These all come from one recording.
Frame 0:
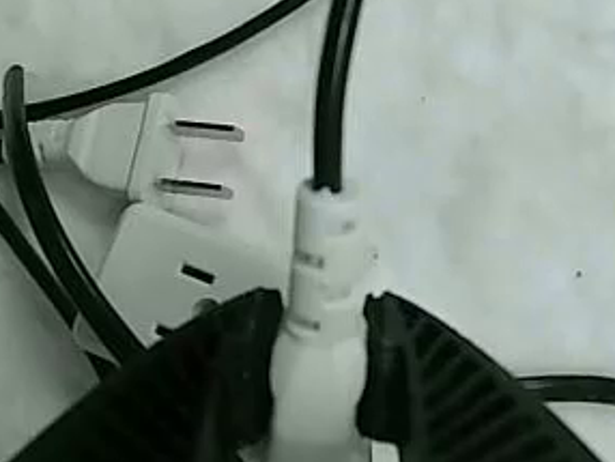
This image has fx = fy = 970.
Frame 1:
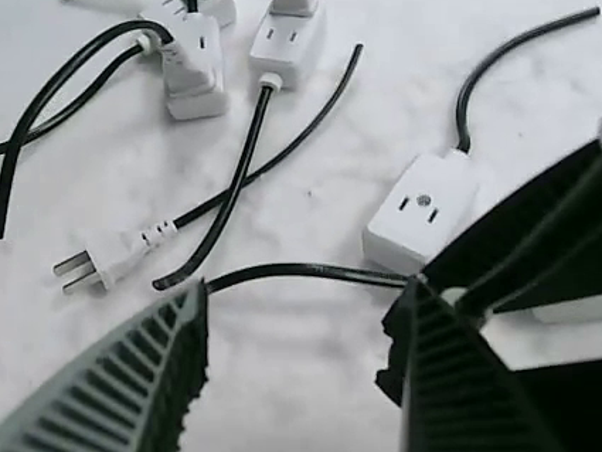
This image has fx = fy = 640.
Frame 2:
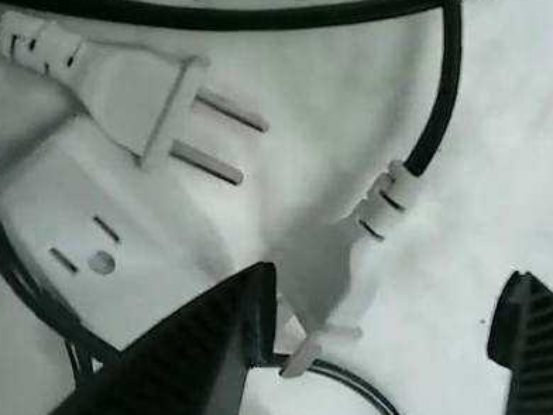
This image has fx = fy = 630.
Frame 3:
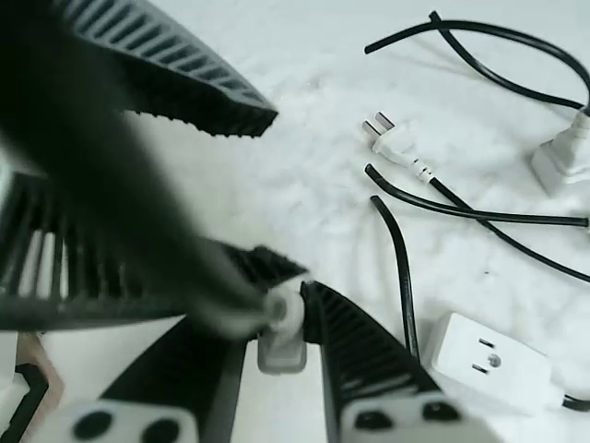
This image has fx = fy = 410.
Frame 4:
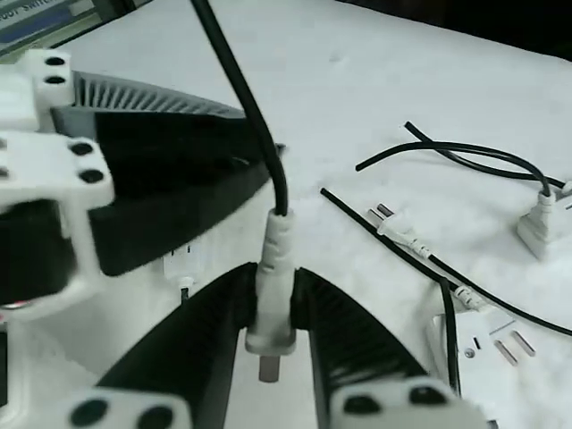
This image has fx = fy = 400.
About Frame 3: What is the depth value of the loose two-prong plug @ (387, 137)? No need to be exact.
0.25 metres

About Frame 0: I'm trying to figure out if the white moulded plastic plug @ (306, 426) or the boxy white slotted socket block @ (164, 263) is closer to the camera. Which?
the white moulded plastic plug

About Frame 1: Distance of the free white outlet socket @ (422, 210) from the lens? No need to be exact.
0.26 metres

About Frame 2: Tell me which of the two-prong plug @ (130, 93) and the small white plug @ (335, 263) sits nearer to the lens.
the two-prong plug

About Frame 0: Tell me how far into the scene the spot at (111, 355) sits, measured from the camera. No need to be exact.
0.19 metres

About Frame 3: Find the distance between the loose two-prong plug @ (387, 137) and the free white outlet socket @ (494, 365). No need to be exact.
0.13 metres

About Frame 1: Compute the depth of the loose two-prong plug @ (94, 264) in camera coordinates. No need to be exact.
0.27 metres

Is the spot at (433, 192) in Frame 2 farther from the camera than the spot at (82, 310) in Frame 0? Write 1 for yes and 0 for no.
0

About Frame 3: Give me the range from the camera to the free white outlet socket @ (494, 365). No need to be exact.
0.19 metres

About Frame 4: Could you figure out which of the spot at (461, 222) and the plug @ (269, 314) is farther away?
the spot at (461, 222)

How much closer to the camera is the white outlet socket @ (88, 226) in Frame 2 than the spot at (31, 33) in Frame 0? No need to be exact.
0.10 metres

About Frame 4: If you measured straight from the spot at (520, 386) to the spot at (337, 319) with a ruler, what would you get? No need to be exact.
0.18 metres

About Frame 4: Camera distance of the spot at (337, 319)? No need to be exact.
0.11 metres

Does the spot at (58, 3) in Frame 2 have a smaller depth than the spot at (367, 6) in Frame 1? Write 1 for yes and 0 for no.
1

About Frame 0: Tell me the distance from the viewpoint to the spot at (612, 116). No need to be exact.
0.19 metres

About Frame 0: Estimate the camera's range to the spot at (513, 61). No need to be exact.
0.20 metres

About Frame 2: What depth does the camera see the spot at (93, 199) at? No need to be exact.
0.12 metres

